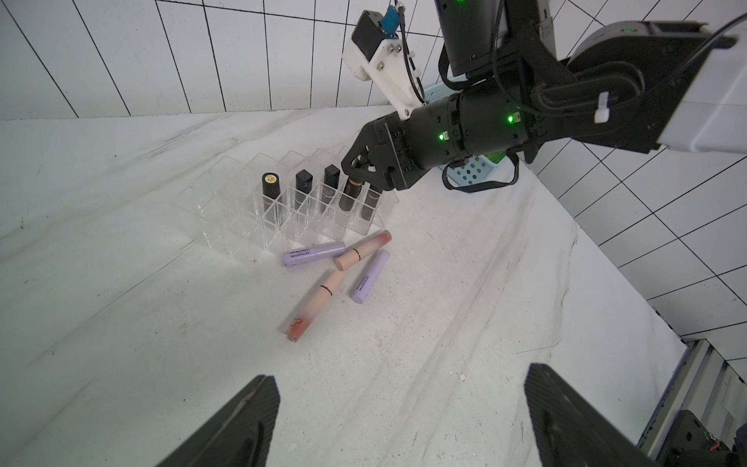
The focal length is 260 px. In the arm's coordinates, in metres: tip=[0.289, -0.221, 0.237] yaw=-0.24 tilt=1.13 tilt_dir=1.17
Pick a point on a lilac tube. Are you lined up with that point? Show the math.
Lilac tube: pixel (369, 279)
Spot straight below the gripper: (317, 419)
Gap right in the picture ≈ 0.045 m
Gap up in the picture ≈ 0.145 m
Picture right, in the arm's axes = (cos(yaw), sin(yaw)) = (cos(-0.24), sin(-0.24)) = (0.971, -0.238)
Picture up, in the arm's axes = (-sin(yaw), cos(yaw)) = (0.238, 0.971)
Move = gap right · picture right + gap up · picture up = 0.045 · (0.971, -0.238) + 0.145 · (0.238, 0.971) = (0.078, 0.130) m
Target = tip + move = (0.289, -0.221) + (0.078, 0.130) = (0.367, -0.091) m
Length of the move = √(0.078² + 0.130²) = 0.152 m
Lined up (within 0.02 m)? 0.152 ≥ 0.02, so no
